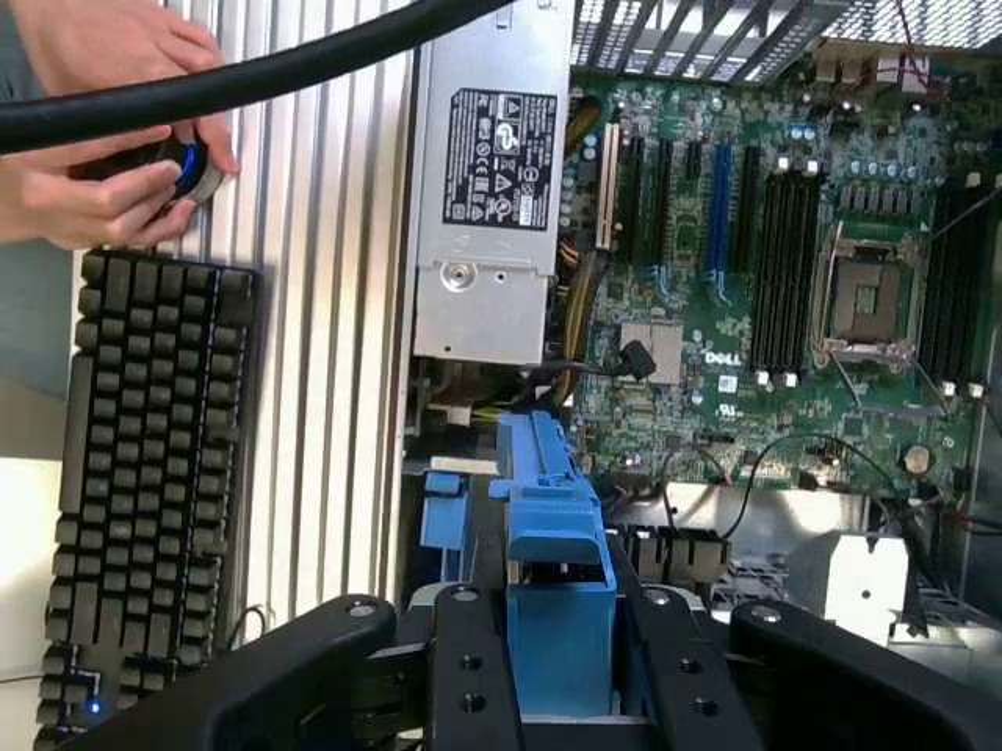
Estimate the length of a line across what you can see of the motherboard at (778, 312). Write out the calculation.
True size ≈ 29.2 cm
Edge pixels: (775, 485), (783, 83)
Size in the image = √((783 - 775)² + (485 - 83)²) = 402 px
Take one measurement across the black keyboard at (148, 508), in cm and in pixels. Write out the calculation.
True size ≈ 12.0 cm
Edge pixels: (60, 499), (227, 516)
Size in the image = √((227 - 60)² + (516 - 499)²) = 168 px
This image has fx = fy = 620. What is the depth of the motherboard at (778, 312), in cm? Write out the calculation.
Depth = focal length × true size / size in the image = 620 × 29.2 / 402 = 45.0 cm
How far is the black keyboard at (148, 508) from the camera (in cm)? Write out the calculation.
Depth = focal length × true size / size in the image = 620 × 12.0 / 168 = 44.3 cm
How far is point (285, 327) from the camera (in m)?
0.467
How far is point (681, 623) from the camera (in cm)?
10.0
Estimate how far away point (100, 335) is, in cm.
43.9
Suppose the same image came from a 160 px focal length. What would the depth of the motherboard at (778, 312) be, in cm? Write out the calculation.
Depth = focal length × true size / size in the image = 160 × 29.2 / 402 = 11.6 cm
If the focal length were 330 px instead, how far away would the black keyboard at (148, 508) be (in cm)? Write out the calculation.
Depth = focal length × true size / size in the image = 330 × 12.0 / 168 = 23.6 cm
